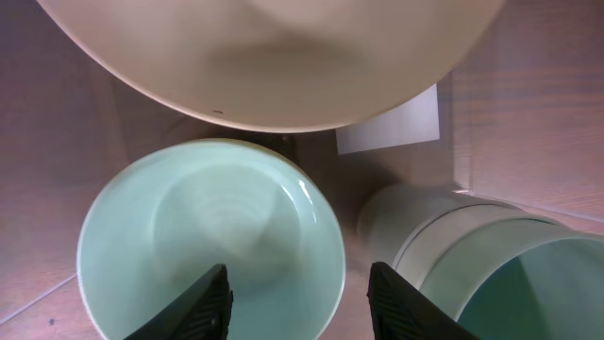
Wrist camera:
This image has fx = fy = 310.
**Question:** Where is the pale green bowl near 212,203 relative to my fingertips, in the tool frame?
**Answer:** Left by 2.3 inches / down by 1.4 inches / forward by 3.9 inches

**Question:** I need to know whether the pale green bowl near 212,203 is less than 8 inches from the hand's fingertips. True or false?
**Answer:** True

